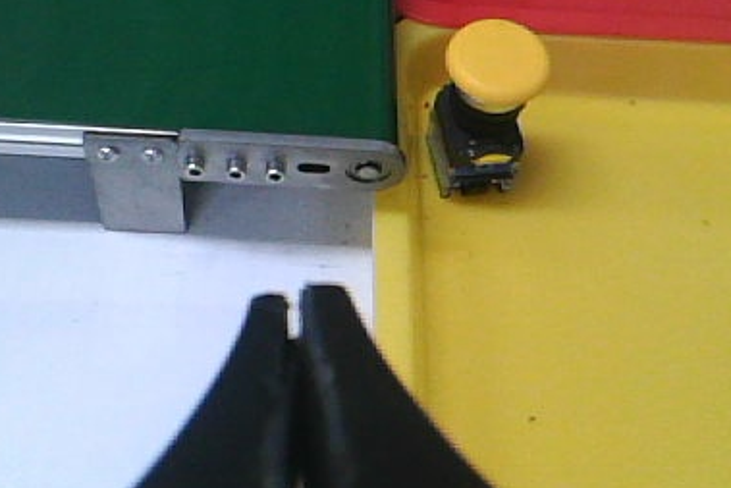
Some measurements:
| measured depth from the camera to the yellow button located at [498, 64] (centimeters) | 34.4 |
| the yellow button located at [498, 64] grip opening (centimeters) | 3.6 |
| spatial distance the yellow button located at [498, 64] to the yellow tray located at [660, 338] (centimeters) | 12.4 |
